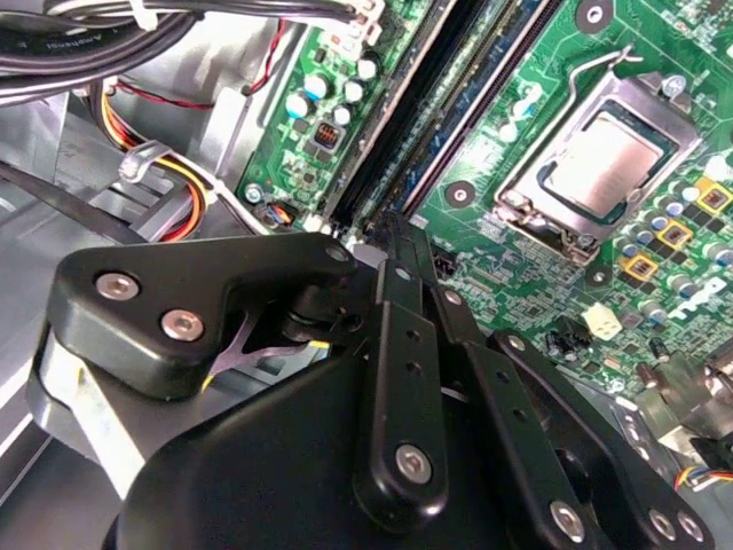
Using depth, how far is pixel (693, 474) from pixel (599, 114)?
[a] 5cm
[b] 16cm
[c] 9cm
=> b
Is distance camera to pixel (632, 152) smaller than 26cm?
[a] No
[b] Yes
=> b
Depth reading at pixel (285, 117)?
[a] 65cm
[b] 17cm
[c] 9cm
[d] 33cm
=> b
What's the distance to pixel (550, 237) from the camera position?
[a] 19cm
[b] 34cm
[c] 108cm
[d] 61cm
=> a
Next, the distance between pixel (550, 237) and pixel (632, 152).
[a] 2cm
[b] 4cm
=> b
